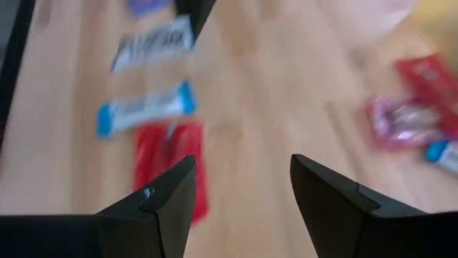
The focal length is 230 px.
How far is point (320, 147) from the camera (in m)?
0.22
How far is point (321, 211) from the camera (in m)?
0.08
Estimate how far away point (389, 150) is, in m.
0.21
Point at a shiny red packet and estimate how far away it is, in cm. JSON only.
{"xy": [164, 147], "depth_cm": 21.1}
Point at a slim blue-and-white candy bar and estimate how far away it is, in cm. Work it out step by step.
Position in the image: (124, 114)
Edge pixels: (97, 123), (193, 96)
Size in the image = √((193 − 97)² + (123 − 96)²) = 100 px
Physical size ≈ 9.5 cm
Depth = focal length × physical size / size in the image = 230 × 9.5 / 100 = 21.9 cm
